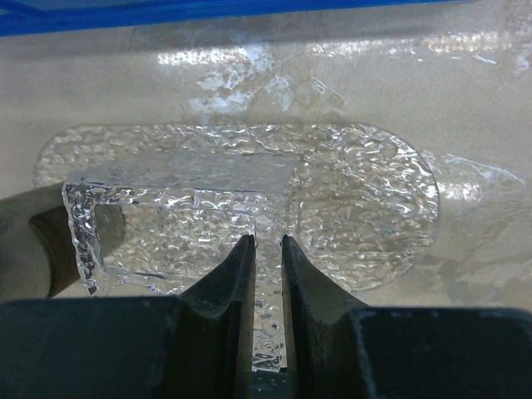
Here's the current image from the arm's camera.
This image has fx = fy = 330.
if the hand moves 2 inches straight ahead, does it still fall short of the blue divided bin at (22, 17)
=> Yep.
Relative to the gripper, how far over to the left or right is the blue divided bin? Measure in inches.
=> 5.8 inches left.
